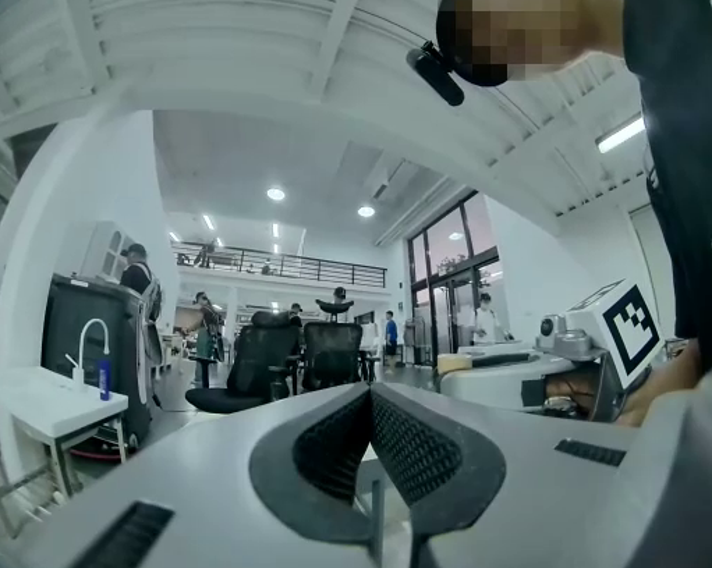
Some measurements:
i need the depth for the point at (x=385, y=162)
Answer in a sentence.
The camera sees the point at (x=385, y=162) at a depth of 5.03 m.
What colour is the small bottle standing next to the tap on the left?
The small bottle is blue.
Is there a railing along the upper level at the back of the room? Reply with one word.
Yes
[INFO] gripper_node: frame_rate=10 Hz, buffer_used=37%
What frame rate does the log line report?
10 Hz
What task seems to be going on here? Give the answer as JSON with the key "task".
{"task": "a person is working with a hand-held gripper device in a large indoor workspace"}
